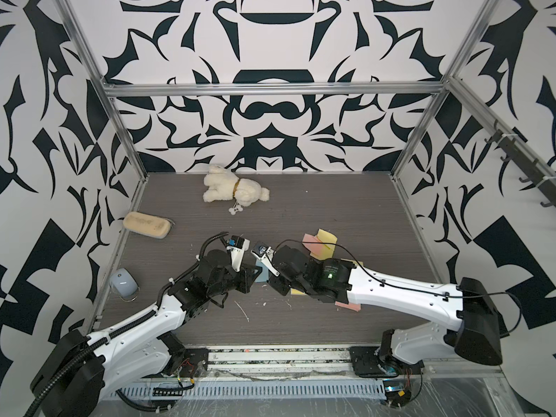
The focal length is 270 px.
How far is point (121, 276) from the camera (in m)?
0.82
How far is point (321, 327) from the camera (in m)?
0.82
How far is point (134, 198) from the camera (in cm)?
119.7
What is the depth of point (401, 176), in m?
1.25
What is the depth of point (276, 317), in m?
0.84
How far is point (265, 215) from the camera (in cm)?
108.1
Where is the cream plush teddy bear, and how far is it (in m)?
(220, 182), 1.054 m
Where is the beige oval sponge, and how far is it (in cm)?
(142, 223), 99.7 cm
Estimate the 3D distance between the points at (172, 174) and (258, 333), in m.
0.79
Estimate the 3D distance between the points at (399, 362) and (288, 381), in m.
0.29
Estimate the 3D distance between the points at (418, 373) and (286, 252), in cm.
55.3
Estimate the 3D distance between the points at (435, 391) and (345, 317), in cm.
27.5
